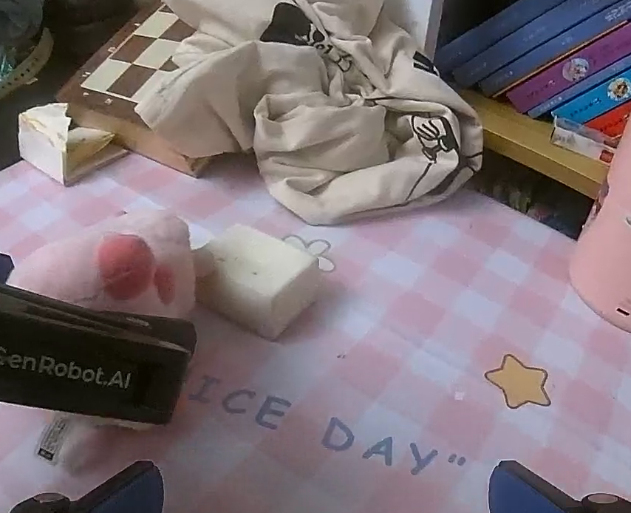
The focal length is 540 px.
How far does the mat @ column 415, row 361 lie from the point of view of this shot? roughly 26.5 cm
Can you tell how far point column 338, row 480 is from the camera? roughly 21.0 cm
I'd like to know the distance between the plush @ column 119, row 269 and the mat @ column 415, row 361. roughly 15.2 cm
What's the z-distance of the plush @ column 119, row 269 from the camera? roughly 18.1 cm
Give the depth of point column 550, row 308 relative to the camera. roughly 30.7 cm
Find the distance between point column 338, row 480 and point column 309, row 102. roughly 23.7 cm
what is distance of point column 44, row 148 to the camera roughly 37.2 cm
